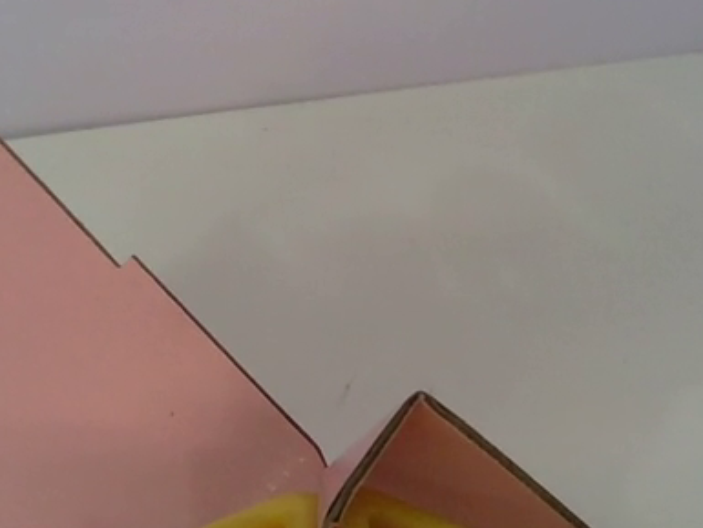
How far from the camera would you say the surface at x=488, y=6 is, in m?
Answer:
0.461 m from the camera.
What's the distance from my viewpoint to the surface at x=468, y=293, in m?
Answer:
Close to 0.388 m.
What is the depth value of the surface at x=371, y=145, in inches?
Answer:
The depth is 18.2 in.
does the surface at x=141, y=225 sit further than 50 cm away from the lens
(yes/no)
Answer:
No.
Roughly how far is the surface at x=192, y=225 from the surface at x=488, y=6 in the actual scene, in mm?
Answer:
234 mm
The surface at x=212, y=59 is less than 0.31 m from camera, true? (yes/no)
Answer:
No.
